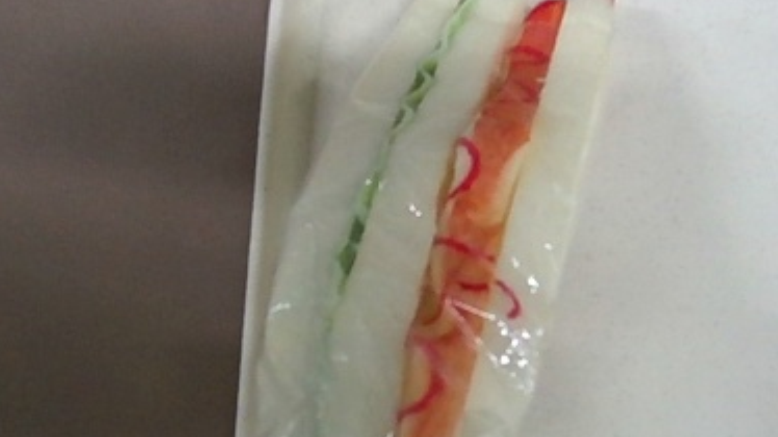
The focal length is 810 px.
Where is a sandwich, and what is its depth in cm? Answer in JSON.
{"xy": [450, 250], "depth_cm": 13.2}
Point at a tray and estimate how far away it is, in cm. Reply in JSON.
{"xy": [751, 209], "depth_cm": 21.5}
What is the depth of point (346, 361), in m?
0.124
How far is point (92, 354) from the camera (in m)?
0.241
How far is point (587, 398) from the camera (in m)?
0.230
